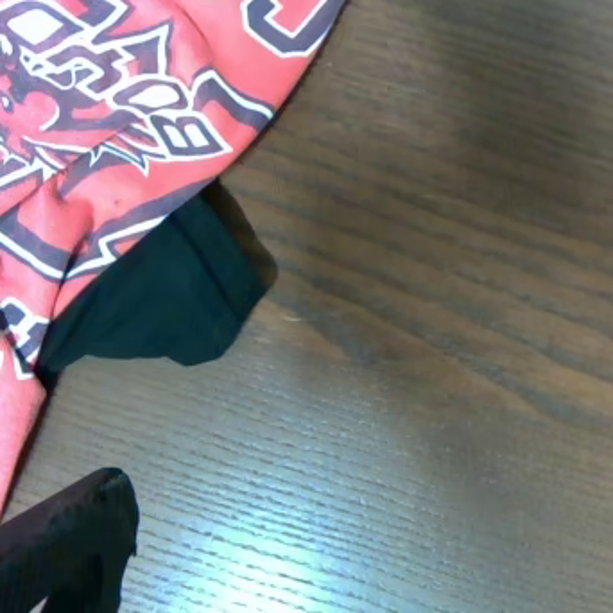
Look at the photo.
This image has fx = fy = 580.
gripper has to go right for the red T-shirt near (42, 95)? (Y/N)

N

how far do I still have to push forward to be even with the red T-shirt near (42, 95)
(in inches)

5 in more.

